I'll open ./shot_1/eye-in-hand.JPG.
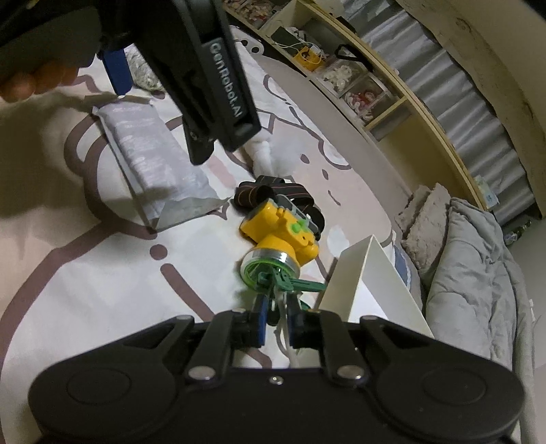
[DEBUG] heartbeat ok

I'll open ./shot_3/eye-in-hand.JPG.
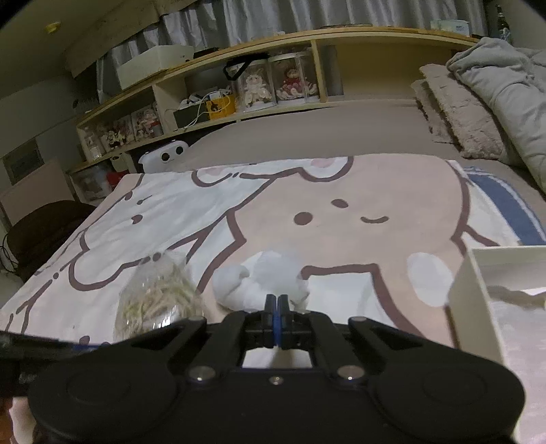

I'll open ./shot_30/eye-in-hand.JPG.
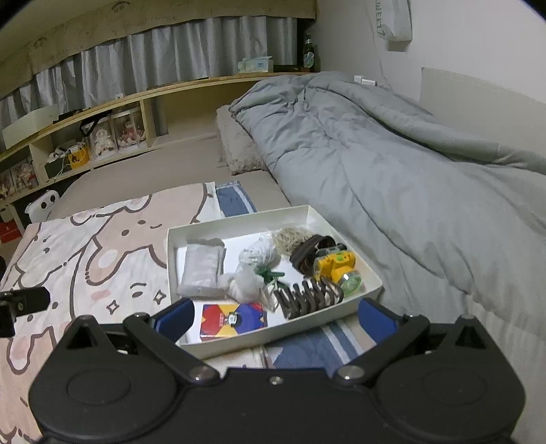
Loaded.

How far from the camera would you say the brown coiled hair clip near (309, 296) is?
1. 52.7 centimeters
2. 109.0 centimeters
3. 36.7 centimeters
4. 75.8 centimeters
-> 3. 36.7 centimeters
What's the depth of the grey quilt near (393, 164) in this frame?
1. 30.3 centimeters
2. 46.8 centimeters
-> 2. 46.8 centimeters
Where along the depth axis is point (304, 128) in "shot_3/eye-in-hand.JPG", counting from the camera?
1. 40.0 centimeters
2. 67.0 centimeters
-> 2. 67.0 centimeters
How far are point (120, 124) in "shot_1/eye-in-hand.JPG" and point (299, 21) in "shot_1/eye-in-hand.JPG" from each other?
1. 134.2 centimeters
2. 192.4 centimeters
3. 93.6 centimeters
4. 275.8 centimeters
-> 1. 134.2 centimeters
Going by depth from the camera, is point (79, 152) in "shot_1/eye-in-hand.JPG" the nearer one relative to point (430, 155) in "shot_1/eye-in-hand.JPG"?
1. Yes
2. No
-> 1. Yes
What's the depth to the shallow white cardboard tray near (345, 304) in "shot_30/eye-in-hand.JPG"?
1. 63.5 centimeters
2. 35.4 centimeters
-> 2. 35.4 centimeters
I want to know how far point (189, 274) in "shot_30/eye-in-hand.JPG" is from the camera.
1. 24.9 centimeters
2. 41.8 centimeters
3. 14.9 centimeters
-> 2. 41.8 centimeters
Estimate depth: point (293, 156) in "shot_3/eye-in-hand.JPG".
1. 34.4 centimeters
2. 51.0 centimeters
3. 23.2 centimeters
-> 2. 51.0 centimeters
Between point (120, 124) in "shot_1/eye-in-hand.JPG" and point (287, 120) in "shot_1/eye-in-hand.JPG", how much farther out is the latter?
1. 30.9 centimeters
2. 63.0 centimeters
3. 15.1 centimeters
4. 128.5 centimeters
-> 1. 30.9 centimeters
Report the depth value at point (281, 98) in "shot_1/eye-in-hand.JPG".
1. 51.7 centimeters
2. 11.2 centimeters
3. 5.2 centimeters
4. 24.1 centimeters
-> 1. 51.7 centimeters
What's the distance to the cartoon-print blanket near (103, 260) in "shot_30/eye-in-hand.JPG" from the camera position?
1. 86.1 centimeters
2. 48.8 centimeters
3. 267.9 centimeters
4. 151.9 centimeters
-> 2. 48.8 centimeters
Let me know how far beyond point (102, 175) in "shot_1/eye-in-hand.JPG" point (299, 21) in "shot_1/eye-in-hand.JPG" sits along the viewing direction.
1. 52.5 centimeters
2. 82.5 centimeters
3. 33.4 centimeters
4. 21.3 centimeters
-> 2. 82.5 centimeters
